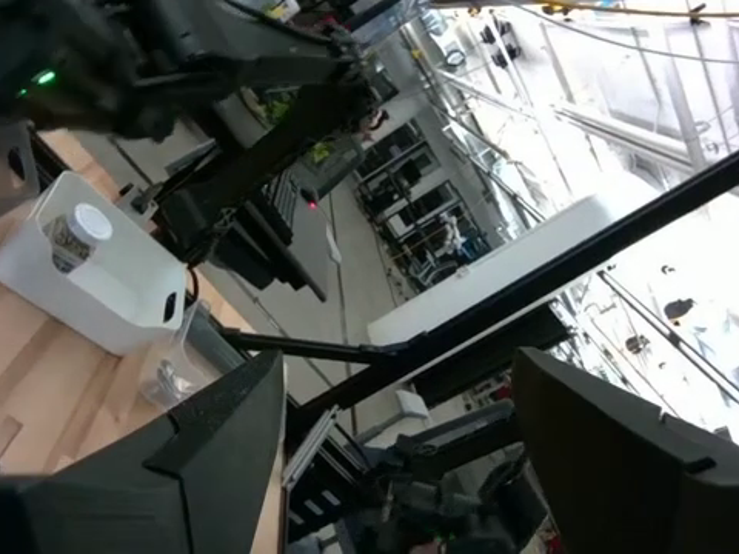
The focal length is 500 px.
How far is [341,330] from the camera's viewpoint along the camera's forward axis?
3824 mm

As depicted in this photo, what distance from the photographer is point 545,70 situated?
4.698 meters

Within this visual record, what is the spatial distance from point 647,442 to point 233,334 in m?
0.721

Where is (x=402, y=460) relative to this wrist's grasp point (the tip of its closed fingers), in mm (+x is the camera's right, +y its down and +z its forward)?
(53, 321, 813)

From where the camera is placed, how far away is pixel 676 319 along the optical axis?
4.104m

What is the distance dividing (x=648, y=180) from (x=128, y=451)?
458.9cm

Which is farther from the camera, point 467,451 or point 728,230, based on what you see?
point 728,230

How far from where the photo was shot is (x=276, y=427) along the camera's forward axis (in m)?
0.097

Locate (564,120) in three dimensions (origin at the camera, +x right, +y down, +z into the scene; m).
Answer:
(1.824, -1.468, 4.735)

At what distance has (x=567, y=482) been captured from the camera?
0.084 m

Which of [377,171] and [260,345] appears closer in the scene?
[260,345]

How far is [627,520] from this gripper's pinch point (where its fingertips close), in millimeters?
52

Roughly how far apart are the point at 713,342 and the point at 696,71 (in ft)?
6.675

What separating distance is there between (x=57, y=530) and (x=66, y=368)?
0.559 m

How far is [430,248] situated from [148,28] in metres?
4.811

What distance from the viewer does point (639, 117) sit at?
3892 mm

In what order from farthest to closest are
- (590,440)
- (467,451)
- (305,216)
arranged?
1. (305,216)
2. (467,451)
3. (590,440)

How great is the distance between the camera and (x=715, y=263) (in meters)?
3.872

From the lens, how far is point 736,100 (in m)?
2.952

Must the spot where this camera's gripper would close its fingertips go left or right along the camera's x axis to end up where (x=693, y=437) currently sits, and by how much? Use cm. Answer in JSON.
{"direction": "right", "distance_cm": 3.7}

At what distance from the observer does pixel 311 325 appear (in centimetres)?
341.2

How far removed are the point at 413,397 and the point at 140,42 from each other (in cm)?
177.6

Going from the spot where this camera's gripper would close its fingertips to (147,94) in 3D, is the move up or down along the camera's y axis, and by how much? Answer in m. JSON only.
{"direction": "up", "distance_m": 0.143}

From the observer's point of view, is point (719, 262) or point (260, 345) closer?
point (260, 345)

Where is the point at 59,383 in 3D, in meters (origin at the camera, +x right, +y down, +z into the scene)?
(-0.314, 0.108, 0.490)

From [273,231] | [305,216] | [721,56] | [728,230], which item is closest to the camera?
[273,231]

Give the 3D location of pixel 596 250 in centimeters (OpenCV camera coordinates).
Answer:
(33.3, -3.9, 74.2)
